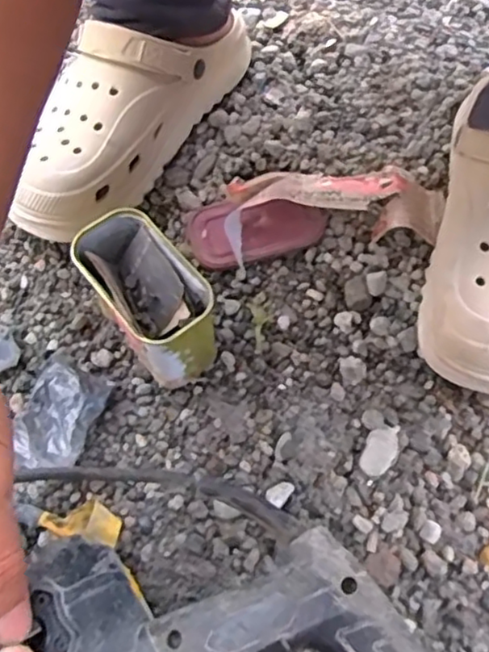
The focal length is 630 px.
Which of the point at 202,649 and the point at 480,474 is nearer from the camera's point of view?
the point at 202,649

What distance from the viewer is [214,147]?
526 millimetres

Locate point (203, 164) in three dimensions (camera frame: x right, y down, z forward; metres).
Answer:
(-0.034, -0.137, 0.519)

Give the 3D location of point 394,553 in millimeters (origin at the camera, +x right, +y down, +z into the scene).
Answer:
(88, 133, 387)

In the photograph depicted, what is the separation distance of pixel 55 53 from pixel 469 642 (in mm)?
381

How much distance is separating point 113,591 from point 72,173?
0.860 ft

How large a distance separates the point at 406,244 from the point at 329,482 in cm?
19.1

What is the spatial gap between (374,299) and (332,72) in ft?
0.807

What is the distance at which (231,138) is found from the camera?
1.734 ft

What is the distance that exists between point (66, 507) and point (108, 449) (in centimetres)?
4.3

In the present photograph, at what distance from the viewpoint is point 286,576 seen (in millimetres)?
308

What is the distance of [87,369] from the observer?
448 mm

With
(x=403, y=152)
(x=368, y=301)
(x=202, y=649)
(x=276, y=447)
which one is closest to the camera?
(x=202, y=649)

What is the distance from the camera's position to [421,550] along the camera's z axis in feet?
1.277

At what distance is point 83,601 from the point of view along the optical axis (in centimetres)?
30.5

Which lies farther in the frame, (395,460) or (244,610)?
(395,460)

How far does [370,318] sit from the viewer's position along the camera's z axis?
45.5cm

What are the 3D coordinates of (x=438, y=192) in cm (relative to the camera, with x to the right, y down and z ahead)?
(15.6, -10.8, 50.2)

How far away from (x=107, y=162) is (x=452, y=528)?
1.076 ft

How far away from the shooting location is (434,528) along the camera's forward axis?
389 millimetres

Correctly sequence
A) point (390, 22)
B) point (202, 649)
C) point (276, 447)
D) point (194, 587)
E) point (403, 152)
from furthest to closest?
point (390, 22) > point (403, 152) > point (276, 447) > point (194, 587) > point (202, 649)

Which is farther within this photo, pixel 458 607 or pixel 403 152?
pixel 403 152

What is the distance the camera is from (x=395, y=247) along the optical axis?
48.0 centimetres
